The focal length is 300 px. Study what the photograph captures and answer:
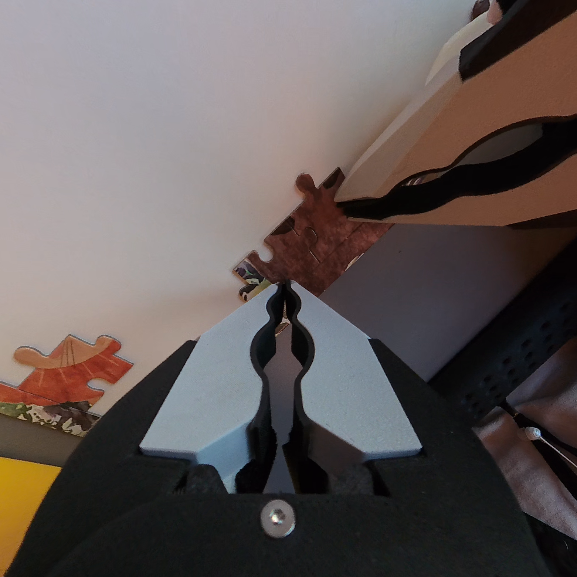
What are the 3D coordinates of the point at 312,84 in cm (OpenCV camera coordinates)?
(0.9, -7.9, 12.4)

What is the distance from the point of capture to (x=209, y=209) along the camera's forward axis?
0.419 feet

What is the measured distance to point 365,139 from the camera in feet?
0.465

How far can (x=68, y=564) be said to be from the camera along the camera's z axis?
42mm

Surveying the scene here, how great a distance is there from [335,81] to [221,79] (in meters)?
0.046

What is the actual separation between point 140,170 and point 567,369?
40.6cm

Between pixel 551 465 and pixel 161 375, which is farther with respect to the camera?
pixel 551 465

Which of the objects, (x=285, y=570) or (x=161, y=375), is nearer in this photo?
(x=285, y=570)

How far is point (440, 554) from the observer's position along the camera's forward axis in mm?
43

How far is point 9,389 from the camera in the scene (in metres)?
0.124

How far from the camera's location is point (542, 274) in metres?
0.247

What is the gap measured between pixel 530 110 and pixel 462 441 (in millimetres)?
91

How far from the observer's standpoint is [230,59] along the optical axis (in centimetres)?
11.0

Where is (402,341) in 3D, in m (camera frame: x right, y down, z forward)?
(0.085, 0.041, 0.219)

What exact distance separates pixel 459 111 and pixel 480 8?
0.083m

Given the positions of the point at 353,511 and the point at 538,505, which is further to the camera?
the point at 538,505

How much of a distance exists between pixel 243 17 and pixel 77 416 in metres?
0.181

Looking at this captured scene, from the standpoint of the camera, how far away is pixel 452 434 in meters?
0.065

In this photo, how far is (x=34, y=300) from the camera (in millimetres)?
115

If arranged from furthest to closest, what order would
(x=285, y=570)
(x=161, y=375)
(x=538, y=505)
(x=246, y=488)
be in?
(x=538, y=505), (x=246, y=488), (x=161, y=375), (x=285, y=570)

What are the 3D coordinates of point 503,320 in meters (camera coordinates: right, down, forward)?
(0.178, 0.029, 0.247)

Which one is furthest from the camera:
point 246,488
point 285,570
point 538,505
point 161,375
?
point 538,505

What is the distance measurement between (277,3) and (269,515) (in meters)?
0.148
